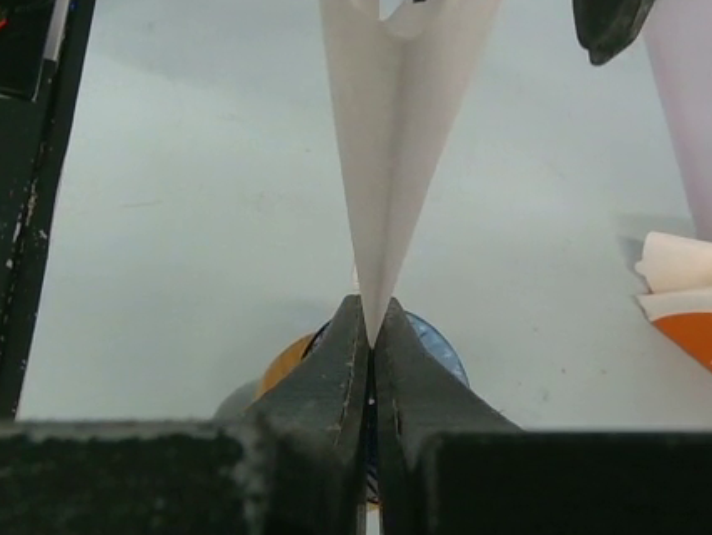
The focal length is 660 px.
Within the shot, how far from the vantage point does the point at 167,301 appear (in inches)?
19.42

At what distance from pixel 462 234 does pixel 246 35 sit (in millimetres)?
281

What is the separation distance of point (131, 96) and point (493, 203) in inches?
14.15

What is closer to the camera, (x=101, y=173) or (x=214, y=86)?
(x=101, y=173)

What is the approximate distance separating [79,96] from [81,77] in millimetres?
18

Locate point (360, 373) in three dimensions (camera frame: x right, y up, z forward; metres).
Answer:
(0.001, -0.016, 0.100)

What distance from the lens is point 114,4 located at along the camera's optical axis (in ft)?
1.865

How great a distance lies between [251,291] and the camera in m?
0.523

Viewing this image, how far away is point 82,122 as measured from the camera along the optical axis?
517mm

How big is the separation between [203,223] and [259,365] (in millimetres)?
123

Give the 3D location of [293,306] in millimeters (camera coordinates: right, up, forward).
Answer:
(-50, -31, 532)

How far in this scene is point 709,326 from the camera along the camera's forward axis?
66.0 centimetres

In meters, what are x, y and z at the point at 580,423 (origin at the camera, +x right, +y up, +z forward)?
(0.210, -0.145, 0.609)

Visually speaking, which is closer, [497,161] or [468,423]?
[468,423]

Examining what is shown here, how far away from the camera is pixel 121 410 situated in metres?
0.453

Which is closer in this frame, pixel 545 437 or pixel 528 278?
pixel 545 437

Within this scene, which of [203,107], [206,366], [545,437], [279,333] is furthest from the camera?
[203,107]

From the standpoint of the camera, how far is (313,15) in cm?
65.9

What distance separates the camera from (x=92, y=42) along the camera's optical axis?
54.6 centimetres

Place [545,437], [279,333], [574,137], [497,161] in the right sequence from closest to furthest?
[545,437], [279,333], [497,161], [574,137]

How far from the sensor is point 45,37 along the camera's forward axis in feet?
1.711

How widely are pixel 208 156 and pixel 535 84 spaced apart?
422mm

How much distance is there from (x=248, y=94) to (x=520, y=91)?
33.6 centimetres
